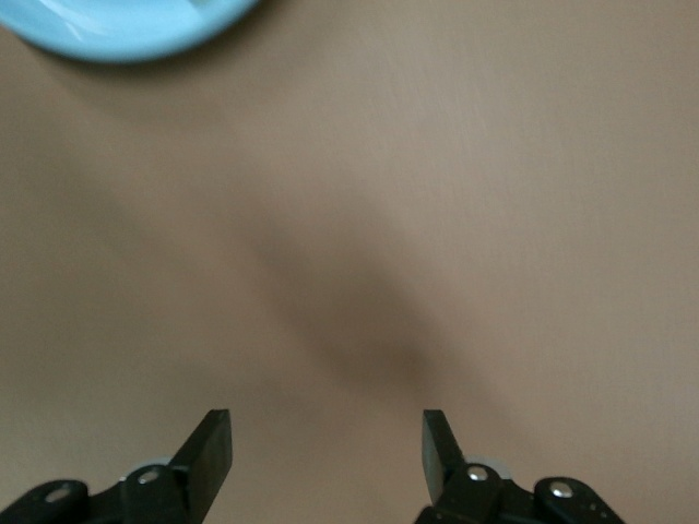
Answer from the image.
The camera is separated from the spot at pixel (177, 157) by 220 millimetres.
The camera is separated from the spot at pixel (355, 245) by 220 millimetres.
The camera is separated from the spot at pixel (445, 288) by 220 millimetres.
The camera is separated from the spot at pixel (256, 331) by 232 millimetres.
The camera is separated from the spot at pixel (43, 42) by 192 millimetres.
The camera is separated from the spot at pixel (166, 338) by 238 millimetres.
